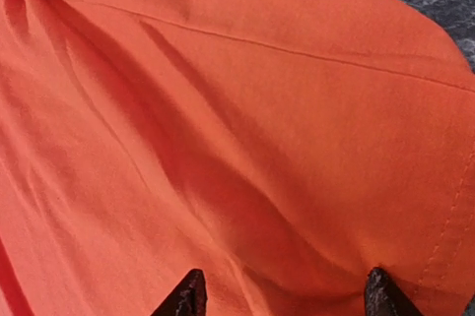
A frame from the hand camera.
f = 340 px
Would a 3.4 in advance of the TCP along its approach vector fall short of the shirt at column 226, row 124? no
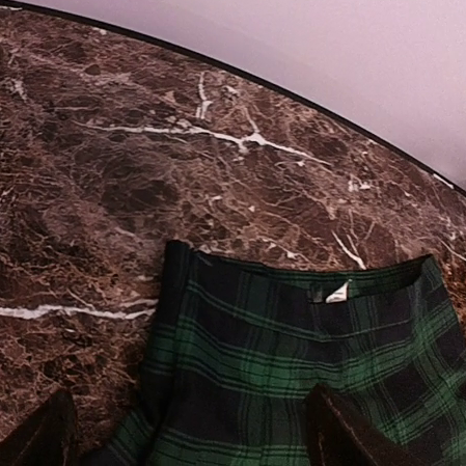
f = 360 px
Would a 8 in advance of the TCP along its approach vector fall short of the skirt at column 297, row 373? no
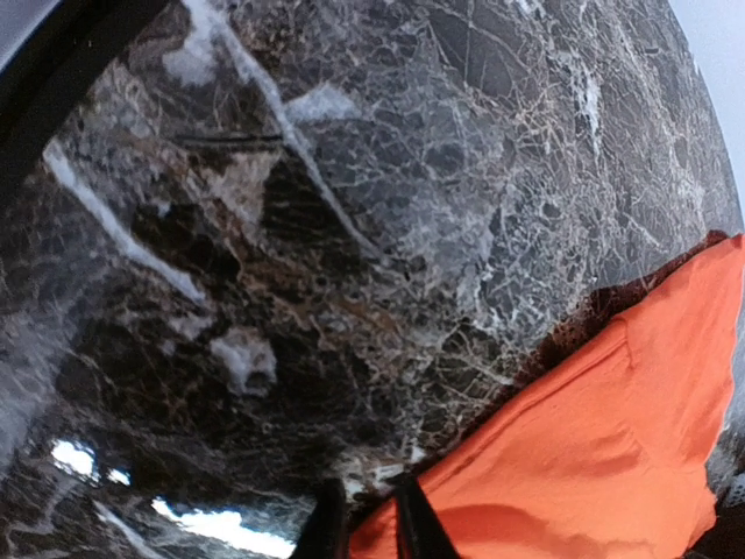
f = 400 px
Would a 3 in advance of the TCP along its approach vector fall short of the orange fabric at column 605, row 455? no
